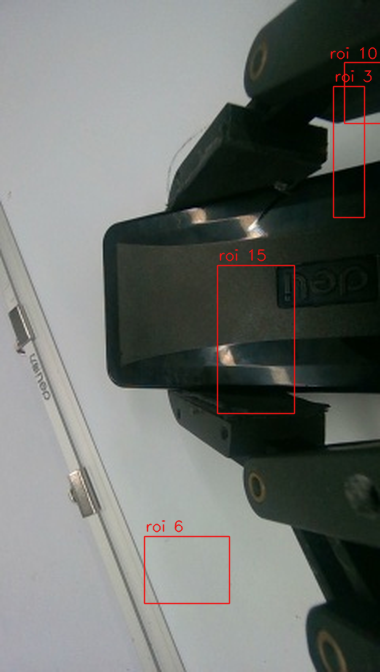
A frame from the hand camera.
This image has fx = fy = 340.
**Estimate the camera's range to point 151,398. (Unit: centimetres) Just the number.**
12.9

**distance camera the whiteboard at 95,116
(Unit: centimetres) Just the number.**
14.3

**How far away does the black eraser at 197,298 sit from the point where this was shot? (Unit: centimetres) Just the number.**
8.7

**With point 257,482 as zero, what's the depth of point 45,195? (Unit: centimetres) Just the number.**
9.0

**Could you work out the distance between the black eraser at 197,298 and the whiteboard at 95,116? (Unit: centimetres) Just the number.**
10.8

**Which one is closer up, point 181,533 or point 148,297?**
point 148,297

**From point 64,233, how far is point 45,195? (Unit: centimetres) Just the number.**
2.3

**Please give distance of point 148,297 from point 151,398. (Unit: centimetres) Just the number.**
4.9

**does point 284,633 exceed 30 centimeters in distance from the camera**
Nope.

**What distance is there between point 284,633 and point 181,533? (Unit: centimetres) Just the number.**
4.2

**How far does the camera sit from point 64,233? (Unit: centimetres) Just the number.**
15.1

